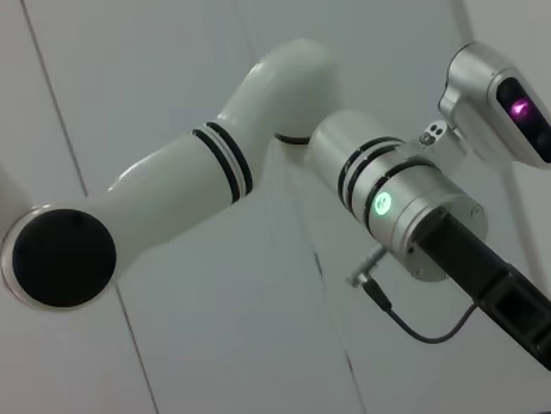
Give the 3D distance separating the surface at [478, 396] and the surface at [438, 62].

~0.61 metres

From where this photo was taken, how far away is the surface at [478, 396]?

~1.54 metres

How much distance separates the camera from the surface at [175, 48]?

~1.48 metres

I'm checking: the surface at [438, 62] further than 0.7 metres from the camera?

yes

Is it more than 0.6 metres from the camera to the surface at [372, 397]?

yes

